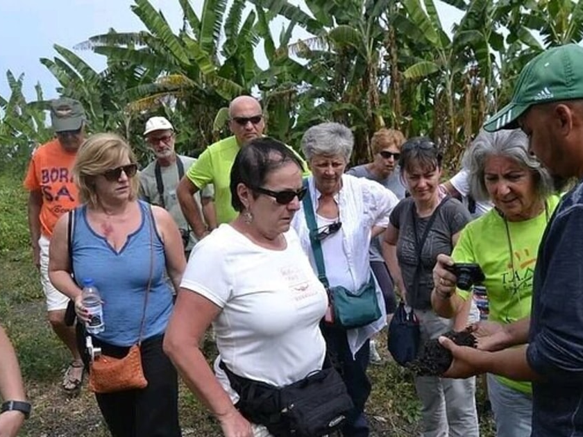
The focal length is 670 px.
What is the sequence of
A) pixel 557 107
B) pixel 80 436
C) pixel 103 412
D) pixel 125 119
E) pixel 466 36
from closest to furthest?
pixel 557 107, pixel 103 412, pixel 80 436, pixel 466 36, pixel 125 119

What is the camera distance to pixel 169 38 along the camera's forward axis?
10.6 m

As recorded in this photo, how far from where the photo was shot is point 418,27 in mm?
9670

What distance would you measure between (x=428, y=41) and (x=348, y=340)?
7467 millimetres

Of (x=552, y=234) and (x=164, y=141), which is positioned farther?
(x=164, y=141)

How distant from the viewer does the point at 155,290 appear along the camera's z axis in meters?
2.97

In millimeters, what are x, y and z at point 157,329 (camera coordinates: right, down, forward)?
(-575, 475, 2925)

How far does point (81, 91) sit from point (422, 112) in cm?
641

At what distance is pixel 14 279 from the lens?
27.0ft

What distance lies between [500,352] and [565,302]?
0.35 m

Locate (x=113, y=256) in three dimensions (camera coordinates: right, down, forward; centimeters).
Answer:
(-75, 16, 289)

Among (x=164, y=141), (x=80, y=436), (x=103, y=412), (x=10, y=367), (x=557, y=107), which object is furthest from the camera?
(x=164, y=141)

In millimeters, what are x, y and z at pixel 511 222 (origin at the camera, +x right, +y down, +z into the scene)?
(809, 14, 2445)

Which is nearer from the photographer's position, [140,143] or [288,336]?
[288,336]

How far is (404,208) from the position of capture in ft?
11.3

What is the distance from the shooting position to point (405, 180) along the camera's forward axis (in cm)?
332

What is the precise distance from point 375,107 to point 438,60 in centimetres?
122

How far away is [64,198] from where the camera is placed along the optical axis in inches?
171

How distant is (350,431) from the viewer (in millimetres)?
3209

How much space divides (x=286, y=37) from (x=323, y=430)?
31.4 feet

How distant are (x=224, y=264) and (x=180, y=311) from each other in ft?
0.65

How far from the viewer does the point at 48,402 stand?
457 centimetres

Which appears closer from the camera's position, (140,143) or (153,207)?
(153,207)
